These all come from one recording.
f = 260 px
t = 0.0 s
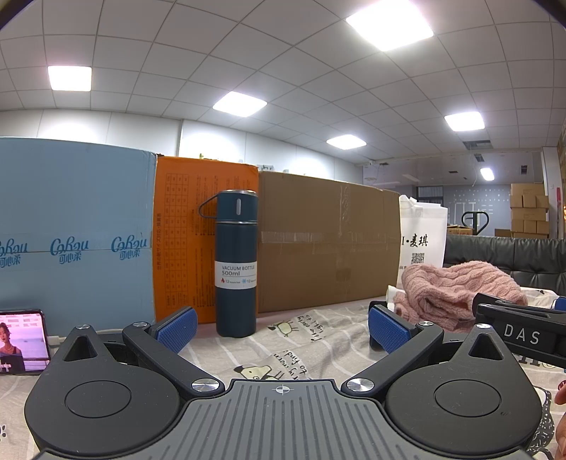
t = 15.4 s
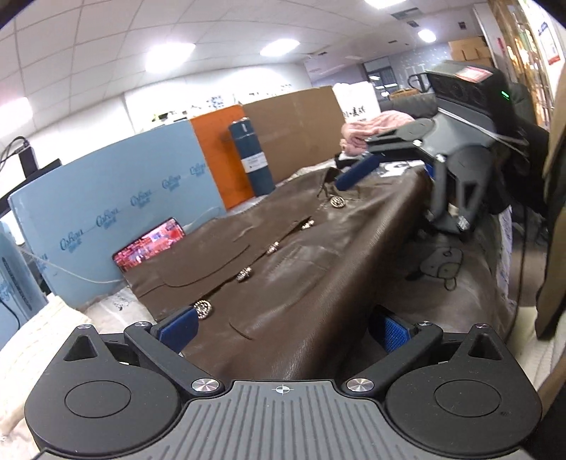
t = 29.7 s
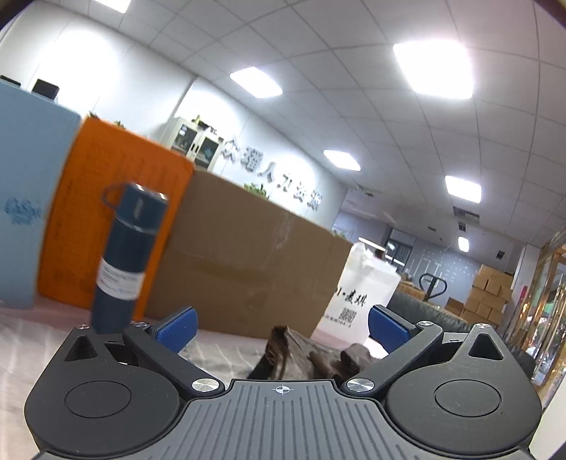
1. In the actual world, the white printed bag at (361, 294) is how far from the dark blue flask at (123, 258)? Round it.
Approx. 0.6 meters
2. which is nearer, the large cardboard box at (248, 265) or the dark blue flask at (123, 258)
The dark blue flask
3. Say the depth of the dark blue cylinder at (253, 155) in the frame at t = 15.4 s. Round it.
Approx. 0.7 meters
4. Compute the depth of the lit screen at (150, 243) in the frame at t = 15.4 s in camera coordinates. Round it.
Approx. 0.5 meters
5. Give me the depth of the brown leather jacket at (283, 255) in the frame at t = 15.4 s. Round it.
Approx. 0.3 meters
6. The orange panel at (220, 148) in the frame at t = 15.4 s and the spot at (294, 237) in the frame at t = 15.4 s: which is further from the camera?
The orange panel at (220, 148) in the frame at t = 15.4 s
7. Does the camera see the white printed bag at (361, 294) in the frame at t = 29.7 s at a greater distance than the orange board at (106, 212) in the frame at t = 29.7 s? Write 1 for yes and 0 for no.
1
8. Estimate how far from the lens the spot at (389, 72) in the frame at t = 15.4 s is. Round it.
Approx. 5.0 meters
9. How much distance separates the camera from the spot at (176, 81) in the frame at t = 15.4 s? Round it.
Approx. 3.6 meters
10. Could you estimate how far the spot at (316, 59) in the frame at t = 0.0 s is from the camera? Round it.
Approx. 2.2 meters
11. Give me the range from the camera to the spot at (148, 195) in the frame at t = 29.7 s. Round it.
Approx. 0.3 meters
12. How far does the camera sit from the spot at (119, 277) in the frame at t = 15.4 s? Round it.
Approx. 0.4 meters
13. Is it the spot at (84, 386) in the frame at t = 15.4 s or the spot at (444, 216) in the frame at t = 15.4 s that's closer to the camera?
The spot at (84, 386) in the frame at t = 15.4 s
